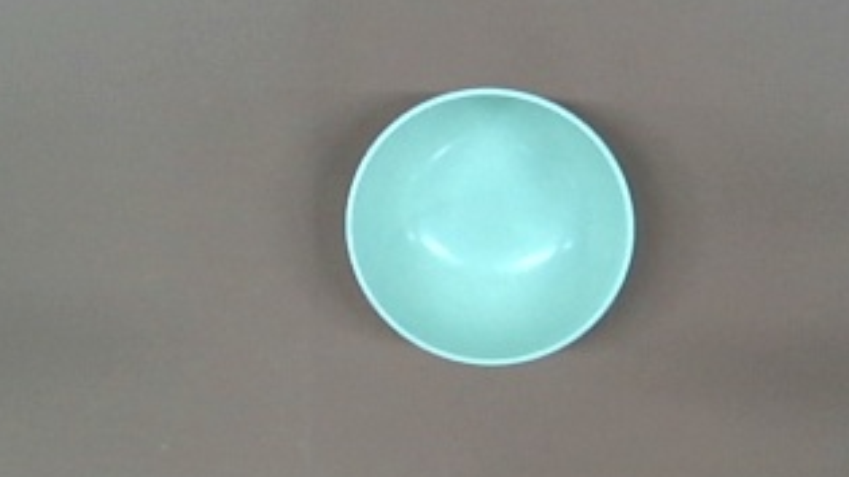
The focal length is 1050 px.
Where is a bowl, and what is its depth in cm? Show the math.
Pixel: (491, 206)
Edges: (346, 227), (634, 227)
Span in pixels = 634 - 346 = 288 px
Physical span ≈ 13.9 cm
Depth = focal length × physical span / span in pixels = 1050 × 13.9 / 288 = 50.7 cm
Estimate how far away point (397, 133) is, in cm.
50.3
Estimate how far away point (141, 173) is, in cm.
54.0
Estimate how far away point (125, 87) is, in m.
0.526
